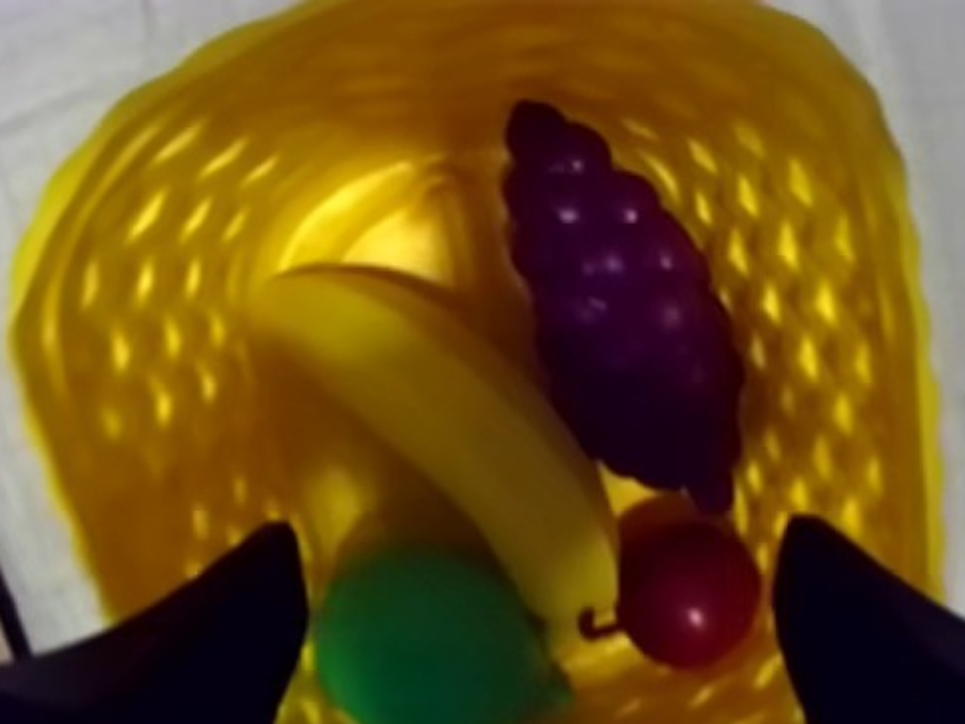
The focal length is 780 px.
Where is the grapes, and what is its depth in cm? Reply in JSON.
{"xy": [629, 320], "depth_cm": 19.1}
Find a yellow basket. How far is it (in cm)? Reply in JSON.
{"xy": [116, 280], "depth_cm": 14.7}
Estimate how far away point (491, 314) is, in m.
0.234
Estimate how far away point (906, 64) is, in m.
0.238
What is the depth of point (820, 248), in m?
0.177
